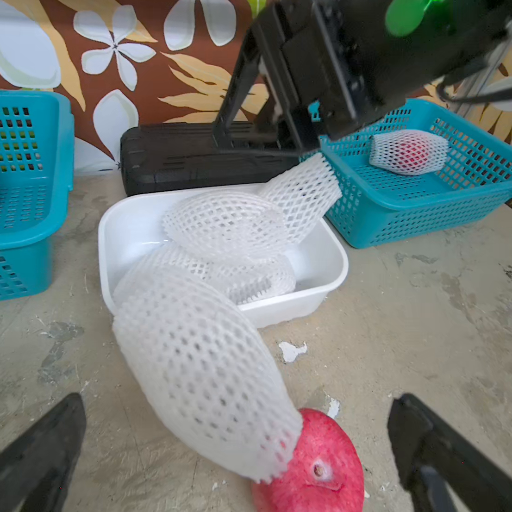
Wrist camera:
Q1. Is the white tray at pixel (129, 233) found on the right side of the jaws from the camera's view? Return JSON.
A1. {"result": false}

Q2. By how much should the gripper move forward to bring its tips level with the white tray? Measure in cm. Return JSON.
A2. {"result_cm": 25}

